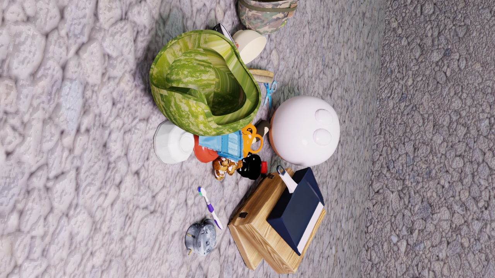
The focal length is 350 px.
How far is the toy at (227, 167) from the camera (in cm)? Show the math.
Edges: (212, 165), (242, 165)
Actual span parallel to the image plane ≈ 9.4 cm
Apparent span = 242 - 212 = 30 px
Distance from the camera = focal length * actual span / apparent span = 350 * 9.4 / 30 = 109.7 cm
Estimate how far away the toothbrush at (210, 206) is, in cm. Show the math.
Edges: (199, 186), (221, 229)
Actual span parallel to the image plane ≈ 14.4 cm
Apparent span = sqrt((221 - 199)^2 + (229 - 186)^2) = 48 px
Distance from the camera = focal length * actual span / apparent span = 350 * 14.4 / 48 = 105.0 cm
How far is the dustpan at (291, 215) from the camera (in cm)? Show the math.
Edges: (310, 167), (293, 250)
Actual span parallel to the image plane ≈ 27.5 cm
Apparent span = sqrt((310 - 293)^2 + (250 - 167)^2) = 85 px
Distance from the camera = focal length * actual span / apparent span = 350 * 27.5 / 85 = 113.2 cm
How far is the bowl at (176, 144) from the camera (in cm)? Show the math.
Edges: (167, 120), (168, 164)
Actual span parallel to the image plane ≈ 11.2 cm
Apparent span = sqrt((168 - 167)^2 + (164 - 120)^2) = 44 px
Distance from the camera = focal length * actual span / apparent span = 350 * 11.2 / 44 = 89.1 cm
